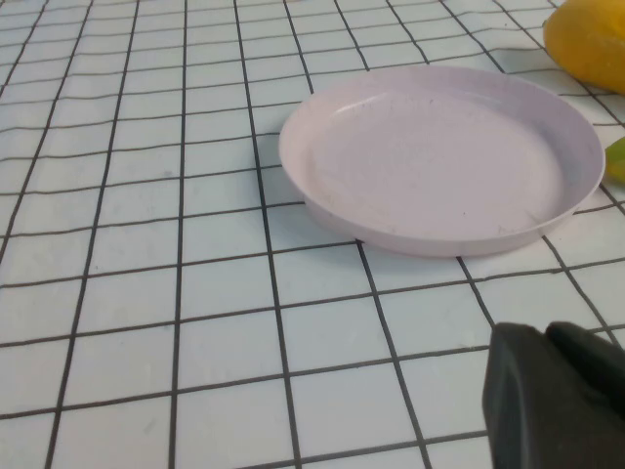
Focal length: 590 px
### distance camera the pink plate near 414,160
36 cm.

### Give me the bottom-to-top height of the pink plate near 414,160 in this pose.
2 cm.

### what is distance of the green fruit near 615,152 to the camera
32 cm.

